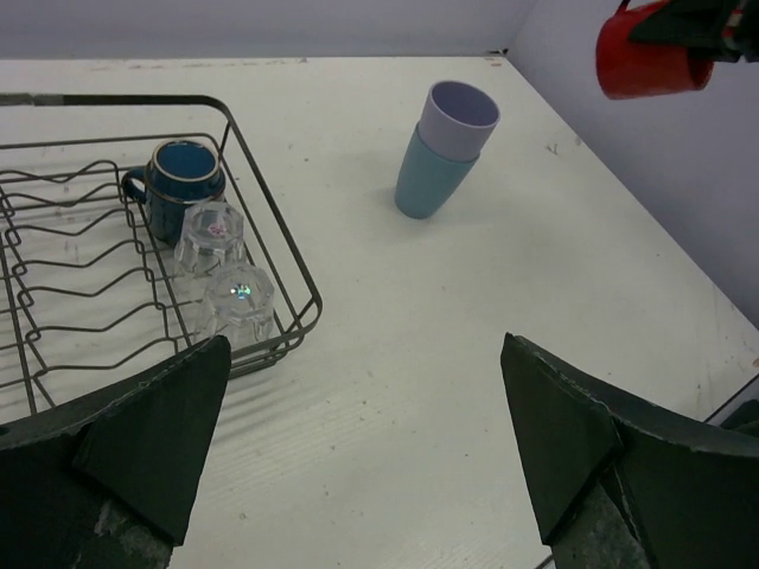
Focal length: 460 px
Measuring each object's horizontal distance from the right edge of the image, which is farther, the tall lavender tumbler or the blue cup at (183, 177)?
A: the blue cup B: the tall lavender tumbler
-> A
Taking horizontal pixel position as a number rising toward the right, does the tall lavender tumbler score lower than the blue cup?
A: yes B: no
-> B
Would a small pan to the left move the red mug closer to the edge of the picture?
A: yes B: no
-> A
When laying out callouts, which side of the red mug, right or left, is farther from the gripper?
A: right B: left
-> A
